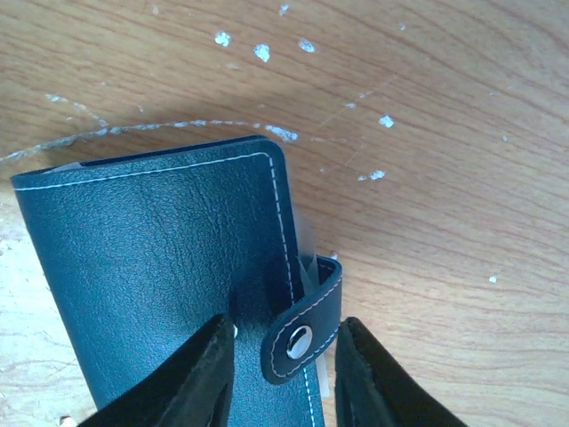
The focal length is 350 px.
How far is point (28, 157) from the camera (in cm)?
10.8
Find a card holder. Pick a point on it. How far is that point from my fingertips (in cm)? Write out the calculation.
Where the fingertips would meet: pixel (289, 330), depth ≈ 9.6 cm
Card holder: pixel (156, 242), depth ≈ 9.0 cm
Forward = object depth - fingertip depth = 9.0 - 9.6 = -0.6 cm
Right of the fingertips ≈ -3.4 cm
Down from the fingertips ≈ -2.5 cm
Distance = √(forward² + right² + down²) = √((-0.6)² + (-3.4)² + (-2.5)²) = 4.3 cm
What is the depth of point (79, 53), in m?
0.101
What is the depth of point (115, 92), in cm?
10.5
